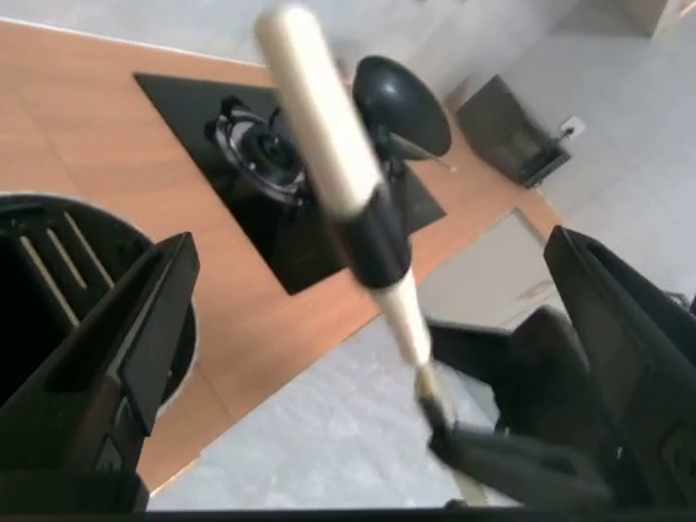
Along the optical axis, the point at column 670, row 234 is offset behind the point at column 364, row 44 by 0.62 m.
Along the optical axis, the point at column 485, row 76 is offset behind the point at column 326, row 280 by 1.03 m.
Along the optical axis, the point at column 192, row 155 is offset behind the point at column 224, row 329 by 0.13 m.
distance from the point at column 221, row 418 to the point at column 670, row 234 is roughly 1.80 m
